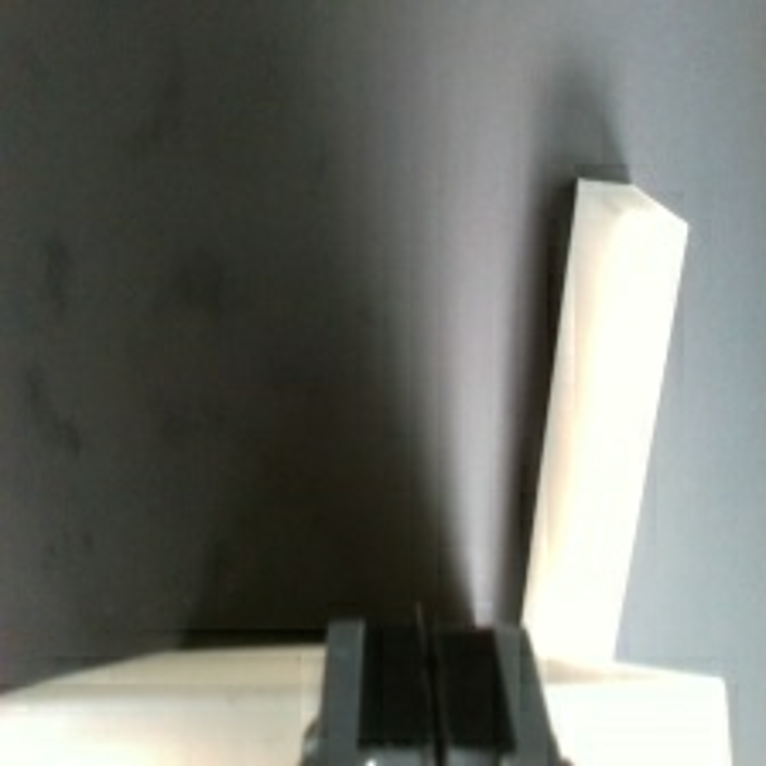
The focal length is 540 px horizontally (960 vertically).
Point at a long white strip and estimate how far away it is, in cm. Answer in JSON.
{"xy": [627, 251], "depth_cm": 16.0}
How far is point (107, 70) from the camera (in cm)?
15.8
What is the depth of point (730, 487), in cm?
22.2
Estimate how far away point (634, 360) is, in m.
0.17
